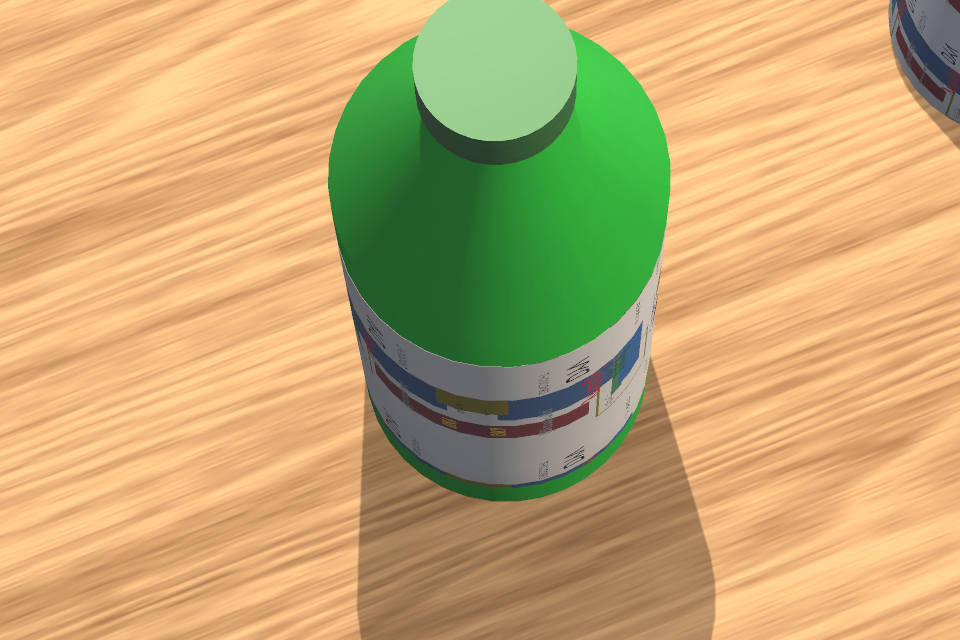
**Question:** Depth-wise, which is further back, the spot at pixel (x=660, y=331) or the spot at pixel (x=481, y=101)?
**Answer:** the spot at pixel (x=660, y=331)

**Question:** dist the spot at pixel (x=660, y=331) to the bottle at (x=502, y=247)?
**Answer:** approximately 172 mm

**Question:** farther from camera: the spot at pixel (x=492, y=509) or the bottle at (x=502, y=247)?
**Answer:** the spot at pixel (x=492, y=509)

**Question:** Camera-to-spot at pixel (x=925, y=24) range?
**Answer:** approximately 739 mm

